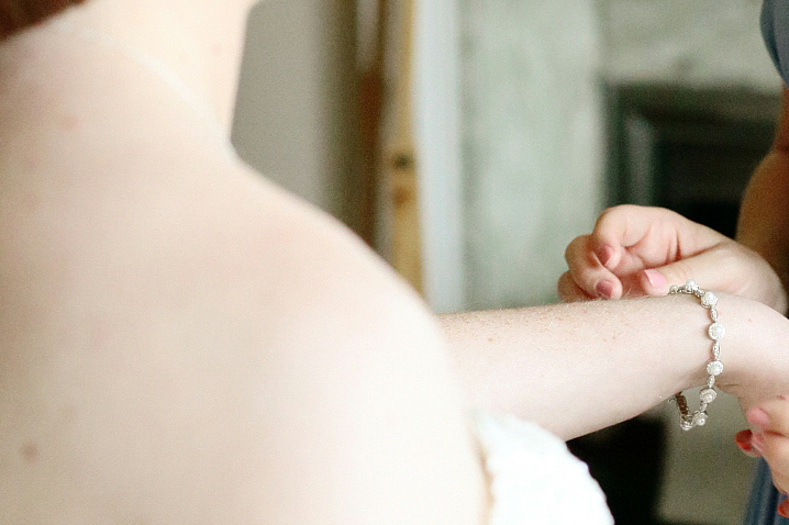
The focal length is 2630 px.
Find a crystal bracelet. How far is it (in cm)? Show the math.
Location: (714, 356)
Edges: (698, 285), (698, 426)
Size in the image = 426 - 285 = 141 px
True size ≈ 6.7 cm
Distance from the camera = focal length × true size / size in the image = 2630 × 6.7 / 141 = 125.0 cm
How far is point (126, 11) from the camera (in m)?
0.879
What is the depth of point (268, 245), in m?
0.841
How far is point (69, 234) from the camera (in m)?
0.849
